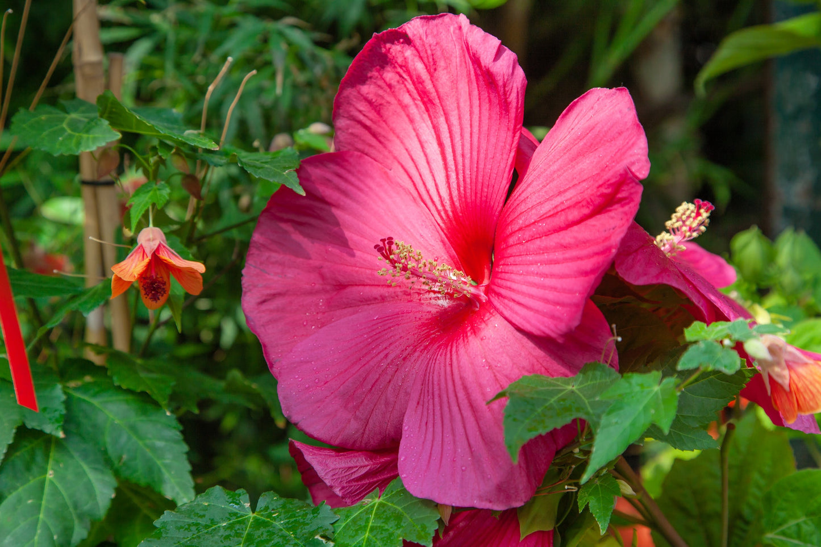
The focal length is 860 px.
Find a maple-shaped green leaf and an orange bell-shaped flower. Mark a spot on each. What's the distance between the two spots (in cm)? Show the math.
Maple-shaped green leaf: pixel (130, 435), depth ≈ 42.3 cm
Orange bell-shaped flower: pixel (155, 269), depth ≈ 39.7 cm
Offset in the image plane ≈ 8.4 cm
Depth offset = 42.3 − 39.7 = 2.6 cm
Distance = √(offset in the image plane² + depth offset²) = √(8.4² + 2.6²) = 8.8 cm
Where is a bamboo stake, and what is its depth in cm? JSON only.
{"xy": [114, 224], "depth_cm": 49.5}
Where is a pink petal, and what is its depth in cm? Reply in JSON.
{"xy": [439, 122], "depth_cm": 40.9}
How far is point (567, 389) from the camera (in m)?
0.337
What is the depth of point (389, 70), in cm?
41.5
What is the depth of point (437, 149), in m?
0.412
